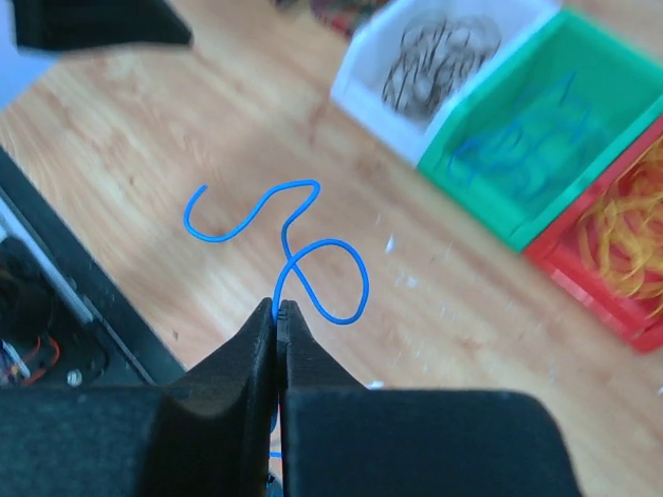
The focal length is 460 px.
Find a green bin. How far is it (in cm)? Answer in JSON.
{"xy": [534, 134], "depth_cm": 44.9}
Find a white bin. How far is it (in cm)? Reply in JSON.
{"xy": [390, 25], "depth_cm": 43.6}
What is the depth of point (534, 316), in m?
0.40
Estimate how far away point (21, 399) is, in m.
0.03
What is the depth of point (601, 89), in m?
0.42
